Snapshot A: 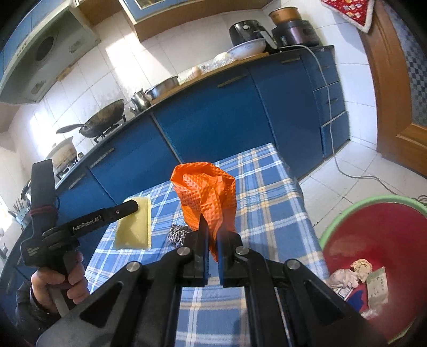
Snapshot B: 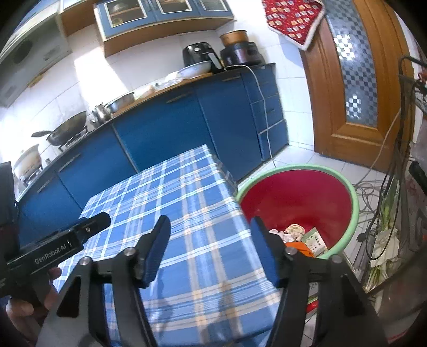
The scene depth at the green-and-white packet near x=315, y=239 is 37 cm.
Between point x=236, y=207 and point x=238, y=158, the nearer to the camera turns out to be point x=236, y=207.
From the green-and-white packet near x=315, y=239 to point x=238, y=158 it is 83 cm.
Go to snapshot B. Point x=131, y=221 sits 35 cm from the camera.
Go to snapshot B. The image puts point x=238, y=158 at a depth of 113 cm.
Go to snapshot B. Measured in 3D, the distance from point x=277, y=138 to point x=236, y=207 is 122 cm.
